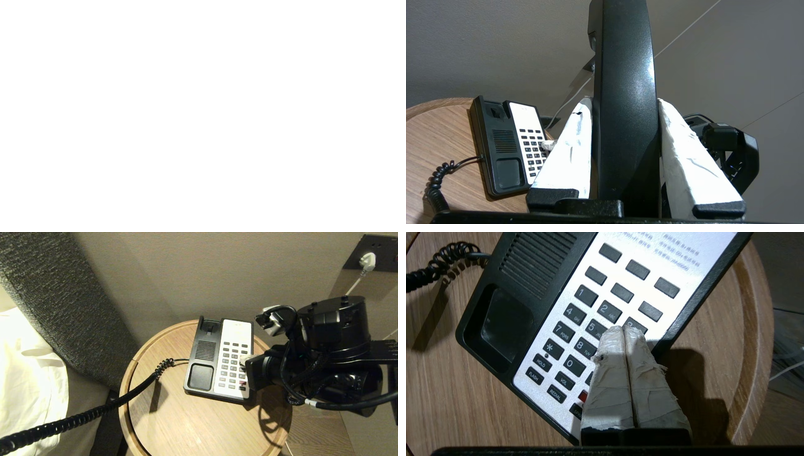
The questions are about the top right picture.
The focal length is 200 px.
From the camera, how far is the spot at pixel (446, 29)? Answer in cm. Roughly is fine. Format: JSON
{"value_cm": 38}
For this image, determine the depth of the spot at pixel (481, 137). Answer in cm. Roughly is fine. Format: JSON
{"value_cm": 40}
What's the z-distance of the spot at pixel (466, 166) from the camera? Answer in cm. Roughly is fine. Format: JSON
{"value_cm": 37}
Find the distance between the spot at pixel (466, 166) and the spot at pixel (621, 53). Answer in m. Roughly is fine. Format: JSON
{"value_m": 0.40}
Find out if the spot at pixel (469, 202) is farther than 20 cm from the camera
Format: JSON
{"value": true}
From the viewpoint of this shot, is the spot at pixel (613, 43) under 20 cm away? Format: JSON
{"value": true}
